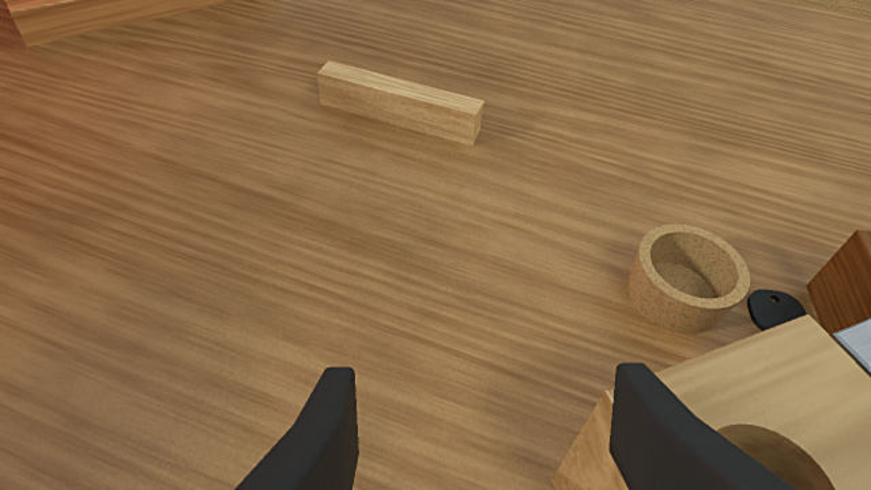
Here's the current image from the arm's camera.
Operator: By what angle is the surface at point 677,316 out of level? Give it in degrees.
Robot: 84°
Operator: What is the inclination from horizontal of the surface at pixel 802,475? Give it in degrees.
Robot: 90°
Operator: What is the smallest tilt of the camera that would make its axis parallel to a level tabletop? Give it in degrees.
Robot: 48°
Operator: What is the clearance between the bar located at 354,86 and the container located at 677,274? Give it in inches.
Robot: 4 inches
